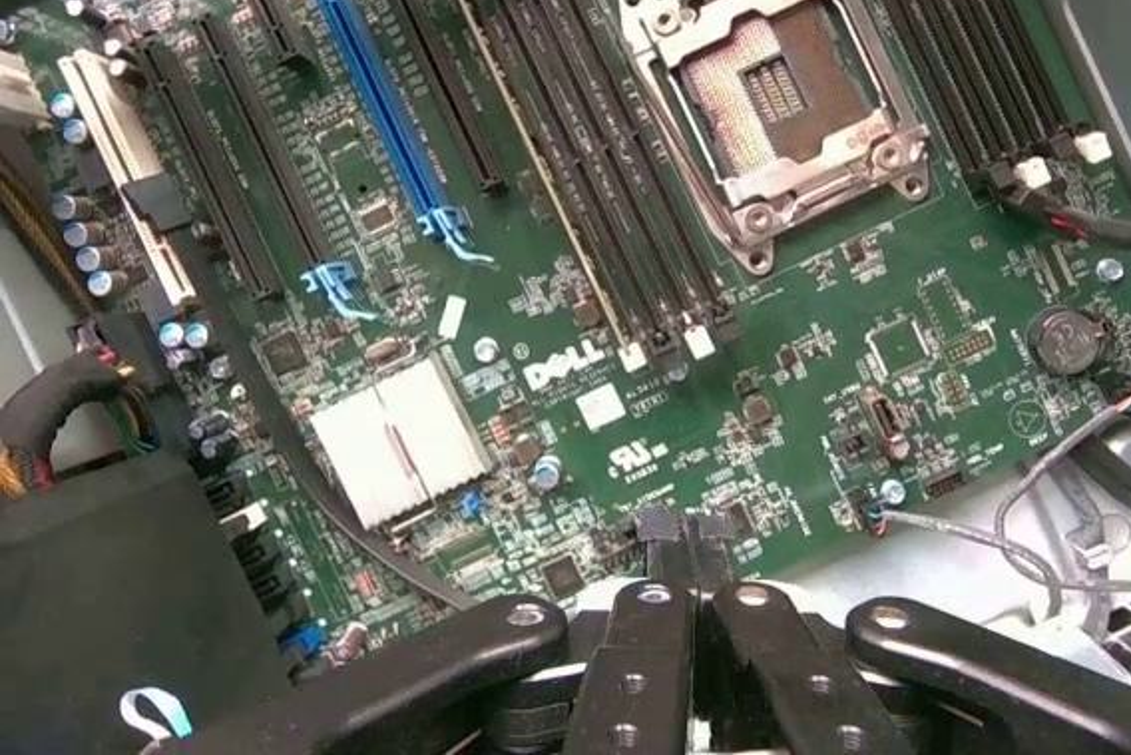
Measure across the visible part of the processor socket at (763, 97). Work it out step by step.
Real size ≈ 7.9 cm
Edge pixels: (667, 142), (880, 43)
Size in pixels = sqrt((880 - 667)^2 + (142 - 43)^2) = 235 px
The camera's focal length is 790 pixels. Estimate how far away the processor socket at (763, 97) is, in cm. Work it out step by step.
Depth = focal length * real size / size in pixels = 790 * 7.9 / 235 = 26.6 cm
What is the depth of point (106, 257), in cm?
25.7
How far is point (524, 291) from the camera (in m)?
0.260
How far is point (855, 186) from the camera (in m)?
0.252
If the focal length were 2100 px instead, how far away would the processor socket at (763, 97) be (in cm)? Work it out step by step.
Depth = focal length * real size / size in pixels = 2100 * 7.9 / 235 = 70.6 cm
